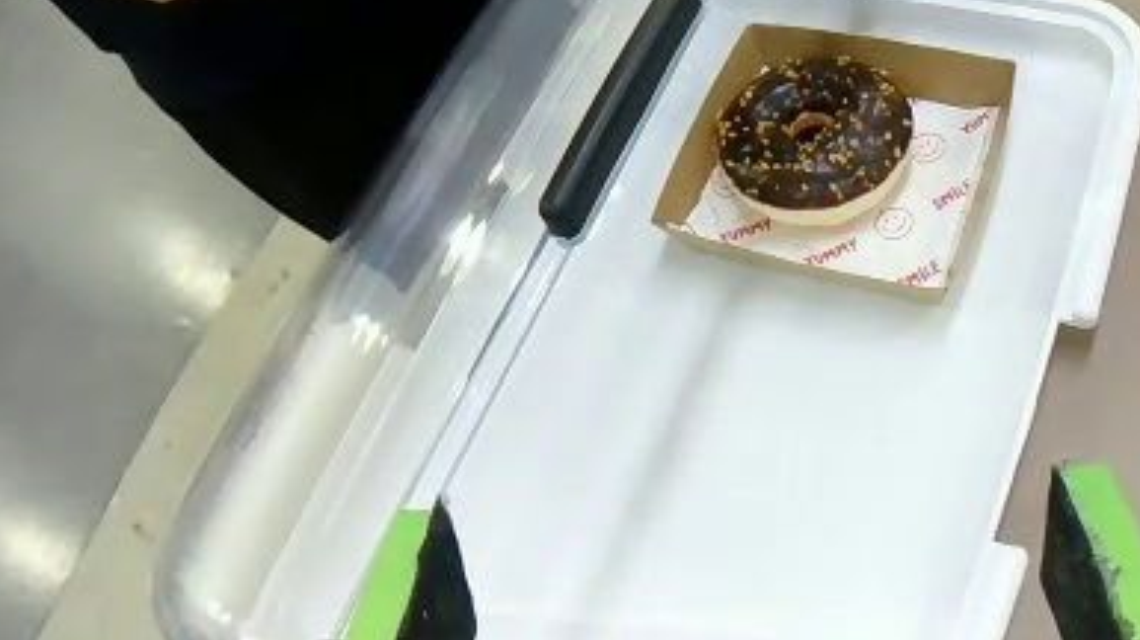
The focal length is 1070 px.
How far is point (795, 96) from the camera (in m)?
0.52
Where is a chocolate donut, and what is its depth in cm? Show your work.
Location: (809, 140)
Endpoints: (718, 140), (910, 140)
Size in pixels = 910 - 718 = 192 px
Physical size ~ 9.0 cm
Depth = focal length * physical size / size in pixels = 1070 * 9.0 / 192 = 50.2 cm
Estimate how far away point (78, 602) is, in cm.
146.9
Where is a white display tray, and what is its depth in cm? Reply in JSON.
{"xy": [723, 472], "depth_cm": 44.1}
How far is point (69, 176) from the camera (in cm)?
210.4
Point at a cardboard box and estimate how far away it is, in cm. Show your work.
Location: (949, 78)
Endpoints: (694, 120), (992, 186)
Size in pixels = sqrt((992 - 694)**2 + (186 - 120)**2) = 305 px
Physical size ~ 14.8 cm
Depth = focal length * physical size / size in pixels = 1070 * 14.8 / 305 = 51.9 cm
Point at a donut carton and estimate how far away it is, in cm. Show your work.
Location: (910, 244)
Endpoints: (694, 121), (992, 186)
Size in pixels = sqrt((992 - 694)**2 + (186 - 121)**2) = 305 px
Physical size ~ 14.7 cm
Depth = focal length * physical size / size in pixels = 1070 * 14.7 / 305 = 51.6 cm
